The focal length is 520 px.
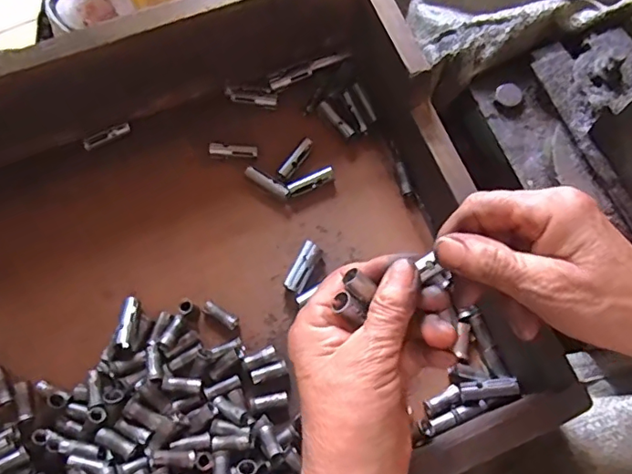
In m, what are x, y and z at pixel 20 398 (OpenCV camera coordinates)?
(-0.192, 0.105, 0.340)

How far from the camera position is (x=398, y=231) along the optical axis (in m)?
0.393

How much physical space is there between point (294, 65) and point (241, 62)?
4.2 centimetres

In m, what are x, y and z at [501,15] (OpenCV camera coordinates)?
(0.136, -0.162, 0.385)

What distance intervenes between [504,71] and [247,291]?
0.814 feet

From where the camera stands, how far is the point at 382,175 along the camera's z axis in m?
0.409

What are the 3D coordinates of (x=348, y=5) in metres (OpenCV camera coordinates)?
(0.023, -0.166, 0.376)

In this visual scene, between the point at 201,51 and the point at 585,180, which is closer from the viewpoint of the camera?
the point at 585,180

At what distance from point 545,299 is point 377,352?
84 mm

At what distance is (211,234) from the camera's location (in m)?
0.393

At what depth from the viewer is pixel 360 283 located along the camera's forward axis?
11.04 inches

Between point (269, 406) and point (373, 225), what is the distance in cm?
14.9

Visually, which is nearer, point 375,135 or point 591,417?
point 591,417

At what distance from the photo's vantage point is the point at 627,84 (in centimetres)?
36.5

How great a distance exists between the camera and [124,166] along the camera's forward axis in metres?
0.405

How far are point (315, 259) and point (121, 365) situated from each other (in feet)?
0.483

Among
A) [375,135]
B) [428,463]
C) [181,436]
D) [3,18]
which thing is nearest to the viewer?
[428,463]

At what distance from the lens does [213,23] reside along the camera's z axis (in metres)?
0.403

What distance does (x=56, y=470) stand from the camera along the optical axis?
0.319 metres

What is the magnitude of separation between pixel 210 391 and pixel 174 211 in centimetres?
13.9

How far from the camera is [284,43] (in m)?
0.414

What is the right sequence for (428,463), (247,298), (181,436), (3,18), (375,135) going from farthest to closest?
(3,18)
(375,135)
(247,298)
(181,436)
(428,463)

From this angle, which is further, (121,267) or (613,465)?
(121,267)
